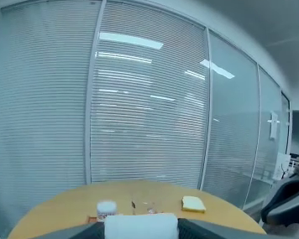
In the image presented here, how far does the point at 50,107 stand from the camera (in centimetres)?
78.6

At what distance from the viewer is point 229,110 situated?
1.354 m

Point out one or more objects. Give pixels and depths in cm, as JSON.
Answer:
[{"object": "jar", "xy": [105, 210], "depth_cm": 24.3}, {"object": "white roll", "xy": [139, 238], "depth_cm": 6.4}]

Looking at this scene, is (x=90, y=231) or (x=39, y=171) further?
(x=39, y=171)

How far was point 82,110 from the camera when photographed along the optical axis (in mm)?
864

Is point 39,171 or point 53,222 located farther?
point 39,171

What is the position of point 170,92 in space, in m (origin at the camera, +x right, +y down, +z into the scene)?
(0.182, -0.233, 1.118)

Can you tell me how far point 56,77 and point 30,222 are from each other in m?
0.931

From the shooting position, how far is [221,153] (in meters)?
1.264

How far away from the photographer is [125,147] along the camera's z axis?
3.094 ft

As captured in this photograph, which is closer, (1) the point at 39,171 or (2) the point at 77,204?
(2) the point at 77,204

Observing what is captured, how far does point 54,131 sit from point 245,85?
2133mm

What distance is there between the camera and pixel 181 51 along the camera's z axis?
3.938 ft

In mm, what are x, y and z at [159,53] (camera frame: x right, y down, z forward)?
(88, -585, 1118)

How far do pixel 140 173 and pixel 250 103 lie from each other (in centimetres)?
169.6

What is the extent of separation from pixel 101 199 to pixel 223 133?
4.394 ft

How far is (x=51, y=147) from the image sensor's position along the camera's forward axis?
0.754 m

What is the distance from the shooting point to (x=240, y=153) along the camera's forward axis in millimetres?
1392
